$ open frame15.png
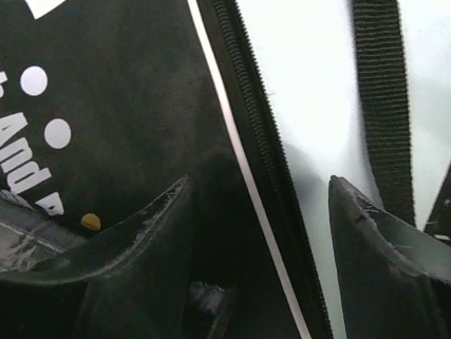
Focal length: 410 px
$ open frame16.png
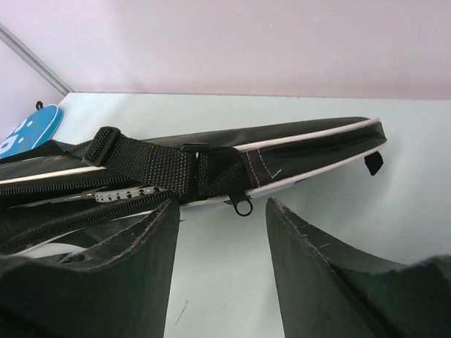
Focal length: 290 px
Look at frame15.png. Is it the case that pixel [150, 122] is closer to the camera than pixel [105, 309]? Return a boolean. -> False
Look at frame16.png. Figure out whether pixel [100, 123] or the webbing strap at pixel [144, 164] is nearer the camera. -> webbing strap at pixel [144, 164]
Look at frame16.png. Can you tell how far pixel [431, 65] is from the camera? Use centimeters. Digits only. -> 28.7
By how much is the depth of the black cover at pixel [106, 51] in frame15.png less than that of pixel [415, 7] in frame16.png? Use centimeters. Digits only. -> 8.4
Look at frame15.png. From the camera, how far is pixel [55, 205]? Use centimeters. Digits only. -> 17.4
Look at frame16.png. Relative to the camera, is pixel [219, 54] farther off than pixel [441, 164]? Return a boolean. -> True
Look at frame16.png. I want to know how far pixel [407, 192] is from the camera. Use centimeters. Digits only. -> 26.7
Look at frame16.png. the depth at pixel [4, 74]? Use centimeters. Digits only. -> 85.7
